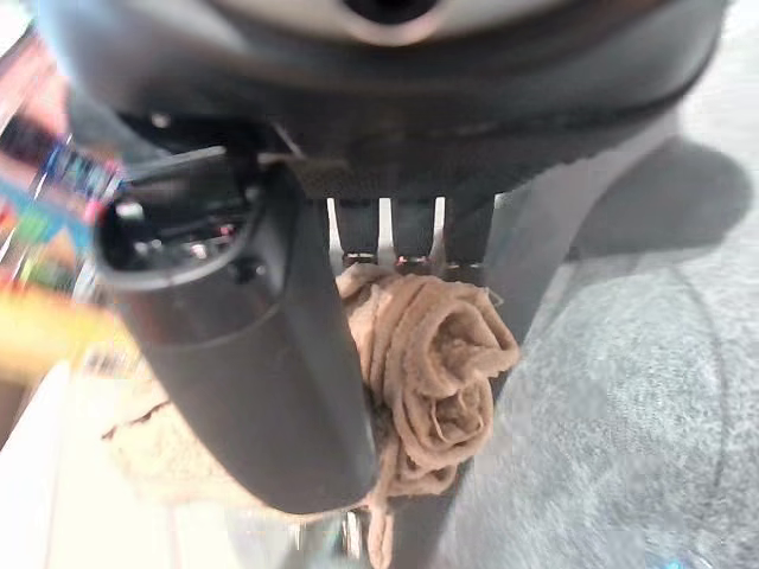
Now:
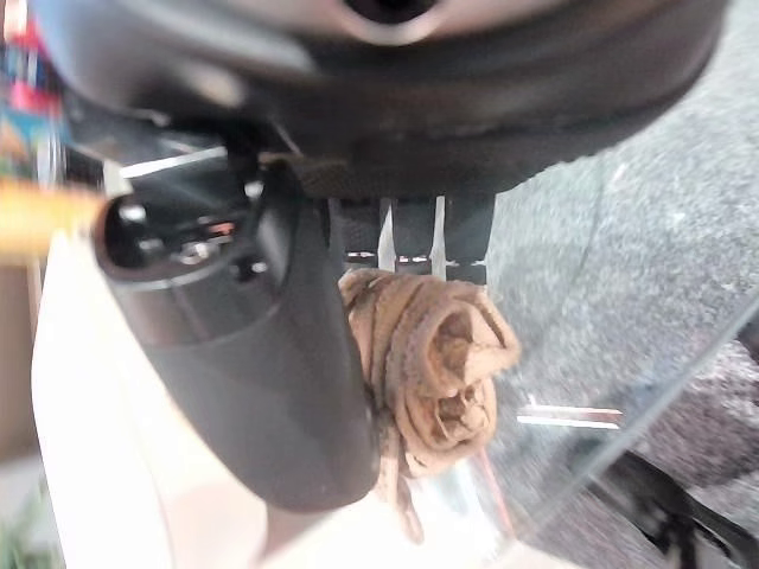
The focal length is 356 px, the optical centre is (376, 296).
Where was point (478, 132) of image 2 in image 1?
on the gripper
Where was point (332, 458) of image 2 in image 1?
moved
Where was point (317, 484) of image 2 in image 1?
moved
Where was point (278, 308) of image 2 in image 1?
on the gripper
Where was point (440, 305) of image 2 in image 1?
moved
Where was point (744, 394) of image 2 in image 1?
out of view
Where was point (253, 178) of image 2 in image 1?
on the gripper
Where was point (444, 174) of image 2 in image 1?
on the gripper
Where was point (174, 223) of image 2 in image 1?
on the gripper
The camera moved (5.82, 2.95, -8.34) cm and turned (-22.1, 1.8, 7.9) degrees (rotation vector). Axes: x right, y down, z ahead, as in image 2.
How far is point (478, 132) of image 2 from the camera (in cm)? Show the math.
Match in image 1: it moves with the camera, so can't triangulate
Depth ≈ 5.6 cm
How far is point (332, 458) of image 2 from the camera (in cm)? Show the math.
Match in image 1: it moved, so can't triangulate
Depth ≈ 9.5 cm
